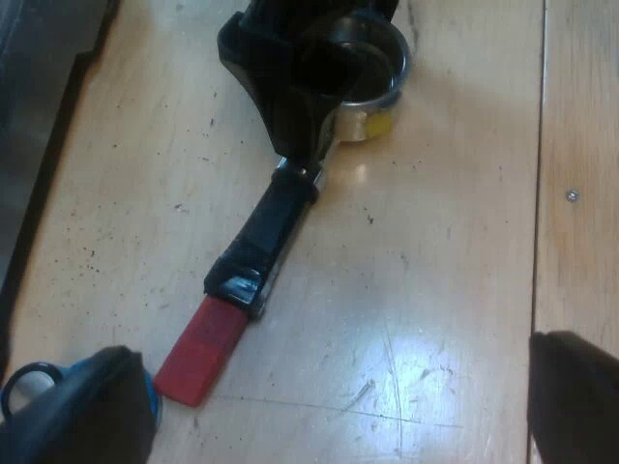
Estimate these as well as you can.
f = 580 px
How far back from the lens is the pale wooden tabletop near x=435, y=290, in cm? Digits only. 28.4
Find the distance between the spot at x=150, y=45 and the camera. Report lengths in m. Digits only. 0.348
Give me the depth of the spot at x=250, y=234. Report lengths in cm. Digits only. 27.5
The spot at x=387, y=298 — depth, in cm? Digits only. 28.5
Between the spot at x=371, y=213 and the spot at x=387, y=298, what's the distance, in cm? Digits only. 4.6
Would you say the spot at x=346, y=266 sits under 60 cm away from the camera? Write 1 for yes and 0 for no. 1
